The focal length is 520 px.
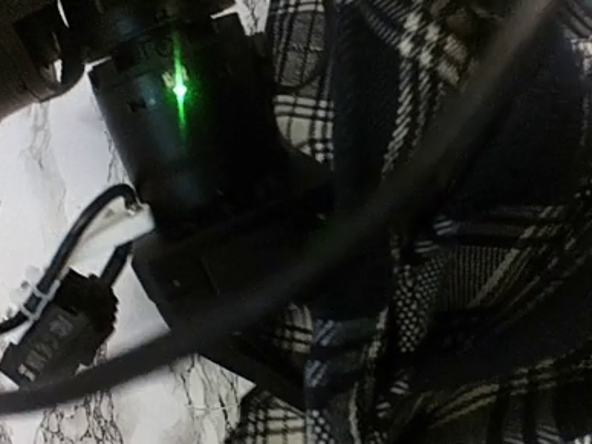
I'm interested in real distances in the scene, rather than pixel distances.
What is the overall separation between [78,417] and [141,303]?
83 mm

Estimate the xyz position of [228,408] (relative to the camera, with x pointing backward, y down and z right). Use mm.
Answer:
(-251, 94, -36)

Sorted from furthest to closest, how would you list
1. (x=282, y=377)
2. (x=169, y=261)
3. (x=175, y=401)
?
1. (x=175, y=401)
2. (x=282, y=377)
3. (x=169, y=261)

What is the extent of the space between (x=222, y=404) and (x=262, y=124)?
0.508 ft

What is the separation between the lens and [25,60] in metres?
0.134

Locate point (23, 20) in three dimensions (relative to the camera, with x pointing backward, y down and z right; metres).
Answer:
(-0.130, -0.057, -0.081)

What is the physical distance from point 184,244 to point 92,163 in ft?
0.549

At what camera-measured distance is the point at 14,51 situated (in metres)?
0.131

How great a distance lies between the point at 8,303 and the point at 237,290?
0.221 m

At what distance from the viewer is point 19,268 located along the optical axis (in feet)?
0.957

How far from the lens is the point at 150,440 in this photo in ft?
0.852

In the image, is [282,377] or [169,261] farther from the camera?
[282,377]

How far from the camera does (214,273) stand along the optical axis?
0.147 m

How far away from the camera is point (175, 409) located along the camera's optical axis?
0.846 feet

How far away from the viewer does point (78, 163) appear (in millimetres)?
289

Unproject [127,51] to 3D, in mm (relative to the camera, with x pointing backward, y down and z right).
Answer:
(-144, -50, -51)

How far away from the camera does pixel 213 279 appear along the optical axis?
0.147m

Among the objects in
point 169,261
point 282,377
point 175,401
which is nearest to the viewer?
point 169,261

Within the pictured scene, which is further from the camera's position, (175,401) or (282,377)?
(175,401)

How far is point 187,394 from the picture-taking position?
25.7 cm

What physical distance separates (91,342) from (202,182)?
7.8 centimetres
